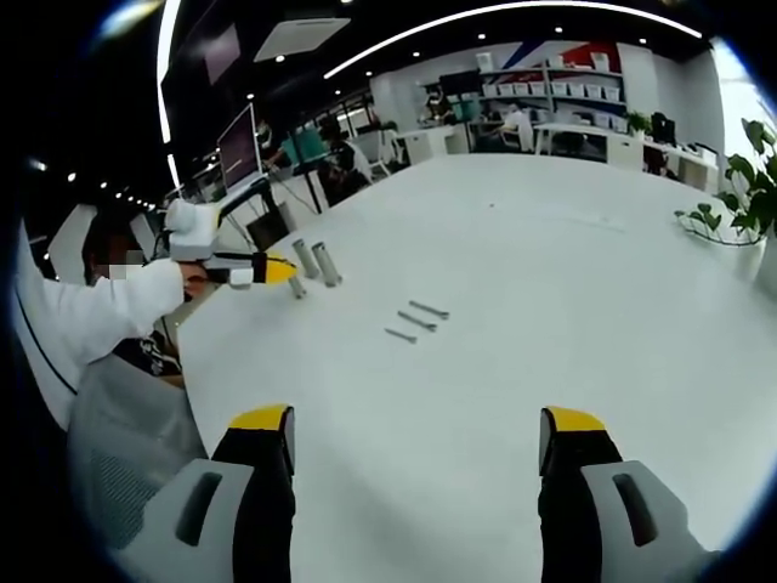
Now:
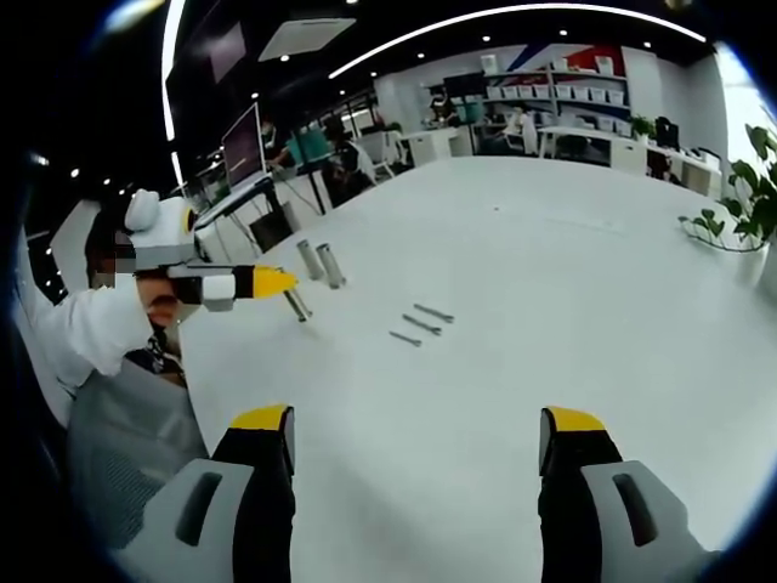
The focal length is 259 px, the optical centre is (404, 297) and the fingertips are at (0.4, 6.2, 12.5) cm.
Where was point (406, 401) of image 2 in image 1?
[401, 398]
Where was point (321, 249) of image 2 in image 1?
[316, 248]
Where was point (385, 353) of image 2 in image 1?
[381, 350]
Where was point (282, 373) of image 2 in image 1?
[278, 370]
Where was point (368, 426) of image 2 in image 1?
[363, 423]
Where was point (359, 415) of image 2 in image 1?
[355, 412]
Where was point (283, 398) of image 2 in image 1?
[282, 397]
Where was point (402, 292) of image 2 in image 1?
[398, 289]
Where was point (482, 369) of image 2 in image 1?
[478, 366]
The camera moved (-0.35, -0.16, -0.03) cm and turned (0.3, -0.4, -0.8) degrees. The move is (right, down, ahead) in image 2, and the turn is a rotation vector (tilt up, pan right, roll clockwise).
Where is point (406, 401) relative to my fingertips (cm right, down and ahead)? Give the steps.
Same point in image 1: (401, 398)
Lens distortion: small
Corrected for the turn = (401, 398) rotated by (-0.3, 0.4, 0.8) degrees = (401, 400)
Shift in x = 401 - 406 = -5 px, too small to triangulate
Estimated depth: about 20.1 cm
Right of the camera: about 0.1 cm
Down from the camera: about 8.6 cm
Offset = (right, down, depth) - fingertips = (0.1, 8.6, 20.1) - (0.4, 6.2, 12.5) = (-0.3, 2.4, 7.6) cm
Between the fingers? no
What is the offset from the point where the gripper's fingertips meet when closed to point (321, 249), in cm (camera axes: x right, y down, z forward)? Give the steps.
Same point in image 1: (316, 248)
Lens distortion: small
Corrected for the turn = (316, 248) rotated by (-0.3, 0.4, 0.8) degrees = (319, 248)
Shift in x = 319 - 321 = -2 px, too small to triangulate
Estimated depth: about 33.1 cm
Right of the camera: about -11.3 cm
Down from the camera: about -6.5 cm
Offset = (right, down, depth) - fingertips = (-11.3, -6.5, 33.1) - (0.4, 6.2, 12.5) = (-11.7, -12.7, 20.6) cm
Between the fingers? no
